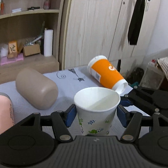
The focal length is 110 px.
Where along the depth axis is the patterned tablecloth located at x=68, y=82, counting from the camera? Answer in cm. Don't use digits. thirty-six centimetres
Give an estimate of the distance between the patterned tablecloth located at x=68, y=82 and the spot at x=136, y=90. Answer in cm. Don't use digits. twenty-three centimetres
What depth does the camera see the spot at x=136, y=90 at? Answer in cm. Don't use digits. nineteen centimetres
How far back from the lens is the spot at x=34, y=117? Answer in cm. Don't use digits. nine centimetres
